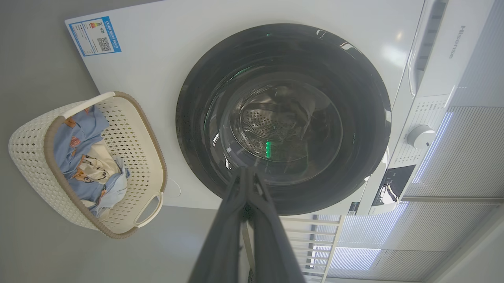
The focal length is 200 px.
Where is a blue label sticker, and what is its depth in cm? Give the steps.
Location: (93, 33)
Endpoints: (91, 19), (98, 54)
Size in pixels = √((98 − 91)² + (54 − 19)²) = 36 px
Actual size ≈ 6.7 cm
Depth = focal length × actual size / size in pixels = 200 × 6.7 / 36 = 37.2 cm
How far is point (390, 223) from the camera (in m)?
1.786
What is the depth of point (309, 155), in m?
0.518
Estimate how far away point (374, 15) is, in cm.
31.2
